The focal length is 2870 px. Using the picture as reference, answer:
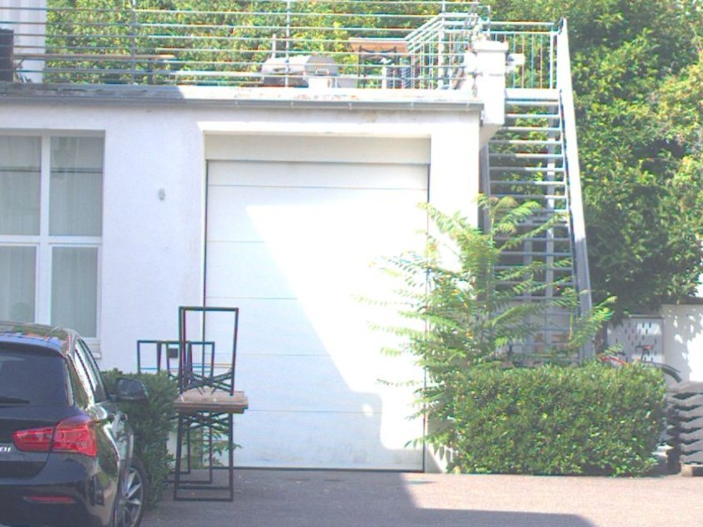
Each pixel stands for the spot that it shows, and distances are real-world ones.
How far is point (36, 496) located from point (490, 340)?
15645mm

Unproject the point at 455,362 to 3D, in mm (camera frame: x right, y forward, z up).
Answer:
(1101, 30409, -1045)

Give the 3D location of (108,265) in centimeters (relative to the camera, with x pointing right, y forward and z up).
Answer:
(-266, 3151, -2)

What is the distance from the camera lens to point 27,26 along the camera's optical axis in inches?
1439

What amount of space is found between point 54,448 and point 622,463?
14.8 m

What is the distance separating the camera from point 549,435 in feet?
94.0

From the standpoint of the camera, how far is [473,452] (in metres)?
30.7

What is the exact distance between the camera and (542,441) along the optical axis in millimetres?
28713

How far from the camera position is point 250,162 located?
31.5 m

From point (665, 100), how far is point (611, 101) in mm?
911

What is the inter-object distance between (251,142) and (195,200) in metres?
1.05

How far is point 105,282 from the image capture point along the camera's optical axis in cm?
3152

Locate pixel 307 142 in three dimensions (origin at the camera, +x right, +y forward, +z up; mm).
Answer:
(-483, 31406, 1310)

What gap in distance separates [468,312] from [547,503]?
7364mm

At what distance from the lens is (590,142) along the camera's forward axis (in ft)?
124

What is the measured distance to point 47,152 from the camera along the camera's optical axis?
103ft

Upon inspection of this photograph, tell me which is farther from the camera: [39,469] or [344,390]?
[344,390]

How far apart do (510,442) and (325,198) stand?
417 centimetres

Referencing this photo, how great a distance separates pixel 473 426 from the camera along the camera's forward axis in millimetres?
30554
